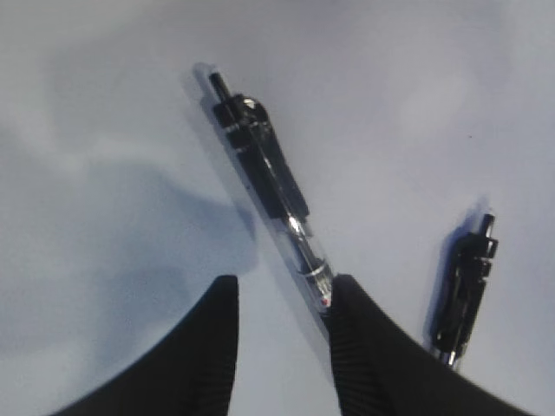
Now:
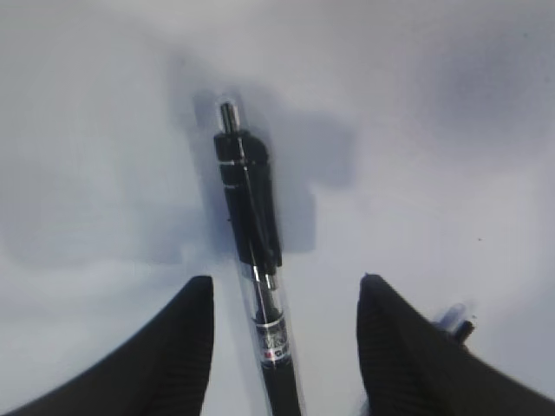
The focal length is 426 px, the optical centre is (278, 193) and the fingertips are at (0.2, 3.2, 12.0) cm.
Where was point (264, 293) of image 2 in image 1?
[303, 243]
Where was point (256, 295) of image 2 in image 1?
[295, 248]
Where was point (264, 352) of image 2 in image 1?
[319, 300]
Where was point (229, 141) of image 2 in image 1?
[227, 107]
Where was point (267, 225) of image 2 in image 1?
[283, 179]
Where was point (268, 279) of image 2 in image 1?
[302, 228]
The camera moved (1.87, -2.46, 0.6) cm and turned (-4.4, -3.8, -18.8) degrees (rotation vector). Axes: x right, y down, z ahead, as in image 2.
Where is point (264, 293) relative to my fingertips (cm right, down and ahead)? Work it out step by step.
In image 1: (303, 243)
Lens distortion: small
Without the rotation = (303, 243) rotated by (4.4, 3.8, 18.8) degrees = (319, 221)
Parallax in y = 221 − 293 = -72 px
Pixels from centre = 221 − 193 = 28 px
Depth = (focal length × move down − pixels from centre × move ahead) / parallax = (426 × (-2.46) − 28 × 0.6) / (-72) = (-1047.96 − 16.8) / (-72) = -1064.76 / (-72) = 14.8 cm
Right of the camera = (x − centre x) × depth / focal length = (264 − 278) × 14.8 / 426 = -0.5 cm
Down from the camera = (y − centre y) × depth / focal length = (293 − 193) × 14.8 / 426 = 3.5 cm
From the fingertips = (right, down, depth) − fingertips = (-0.5, 3.5, 14.8) − (0.2, 3.2, 12.0) = (-0.7, 0.3, 2.8) cm
Would the fingertips close on that exact spot? no
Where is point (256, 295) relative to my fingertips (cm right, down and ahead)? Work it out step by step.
In image 1: (295, 248)
Lens distortion: small
Without the rotation = (295, 248) rotated by (4.4, 3.8, 18.8) degrees = (309, 223)
Parallax in y = 223 − 295 = -72 px
Pixels from centre = 223 − 193 = 30 px
Depth = (focal length × move down − pixels from centre × move ahead) / parallax = (426 × (-2.46) − 30 × 0.6) / (-72) = (-1047.96 − 18) / (-72) = -1065.96 / (-72) = 14.8 cm
Right of the camera = (x − centre x) × depth / focal length = (256 − 278) × 14.8 / 426 = -0.8 cm
Down from the camera = (y − centre y) × depth / focal length = (295 − 193) × 14.8 / 426 = 3.5 cm
From the fingertips = (right, down, depth) − fingertips = (-0.8, 3.5, 14.8) − (0.2, 3.2, 12.0) = (-1.0, 0.3, 2.8) cm
Would the fingertips close on that exact spot? no
